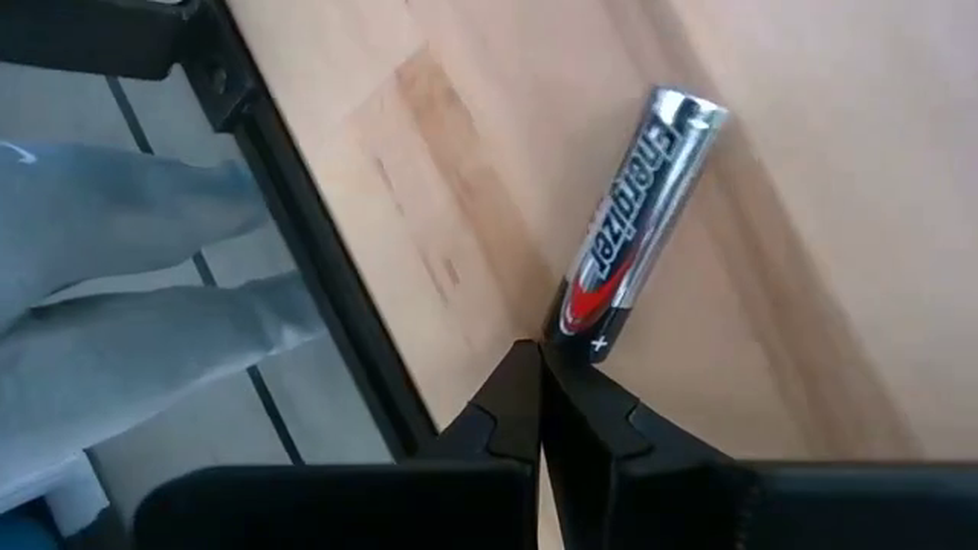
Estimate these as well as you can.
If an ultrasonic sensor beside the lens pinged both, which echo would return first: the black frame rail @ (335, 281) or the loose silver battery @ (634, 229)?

the loose silver battery

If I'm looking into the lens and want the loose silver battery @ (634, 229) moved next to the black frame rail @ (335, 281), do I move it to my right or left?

right

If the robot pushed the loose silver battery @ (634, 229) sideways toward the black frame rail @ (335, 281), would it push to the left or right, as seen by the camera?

left

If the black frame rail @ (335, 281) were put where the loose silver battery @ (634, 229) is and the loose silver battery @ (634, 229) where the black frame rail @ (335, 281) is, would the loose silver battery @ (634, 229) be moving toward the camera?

no

